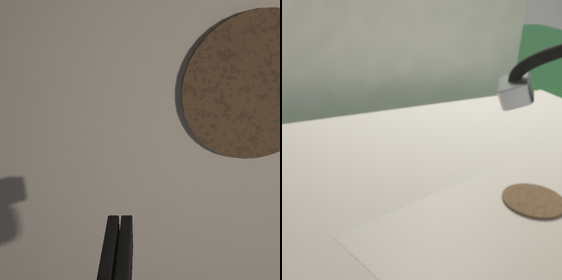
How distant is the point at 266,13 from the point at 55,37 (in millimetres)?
112

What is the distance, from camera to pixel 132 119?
172mm

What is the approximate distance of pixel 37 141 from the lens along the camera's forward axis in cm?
17.8

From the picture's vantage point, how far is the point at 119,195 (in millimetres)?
196

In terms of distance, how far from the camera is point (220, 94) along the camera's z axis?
0.162 metres

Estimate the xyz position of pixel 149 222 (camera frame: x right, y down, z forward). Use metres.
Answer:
(0.007, 0.059, 0.205)

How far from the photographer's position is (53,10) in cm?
14.7

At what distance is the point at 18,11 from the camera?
14.7 cm

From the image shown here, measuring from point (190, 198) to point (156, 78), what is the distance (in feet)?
0.287

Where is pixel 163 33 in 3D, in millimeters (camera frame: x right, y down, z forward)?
(13, -57, 152)

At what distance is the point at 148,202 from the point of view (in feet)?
0.651

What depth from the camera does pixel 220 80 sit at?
0.521 feet

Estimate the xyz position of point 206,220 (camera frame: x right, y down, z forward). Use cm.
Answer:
(4.8, 5.8, 20.5)

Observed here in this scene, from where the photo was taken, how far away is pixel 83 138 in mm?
178
